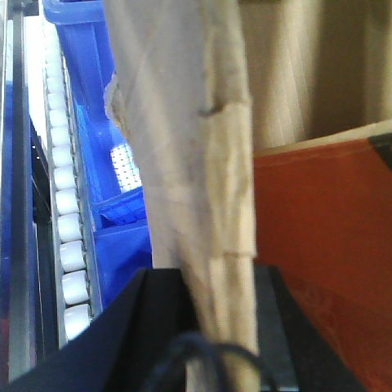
spatial distance the surface at x=186, y=135 to the surface at x=316, y=259 (metres) = 0.107
the orange-red box at x=349, y=261 distance from lens (metres) = 0.151
the surface at x=250, y=325 depth (metres) = 0.075
larger camera distance the surface at x=316, y=259 or the surface at x=186, y=135 = surface at x=316, y=259
Euclidean distance the orange-red box at x=349, y=261 to the surface at x=151, y=352 (metres) = 0.098
farthest of the surface at x=151, y=352 and the surface at x=138, y=100 = surface at x=138, y=100
the surface at x=61, y=110 distance from lens (metres) = 0.551
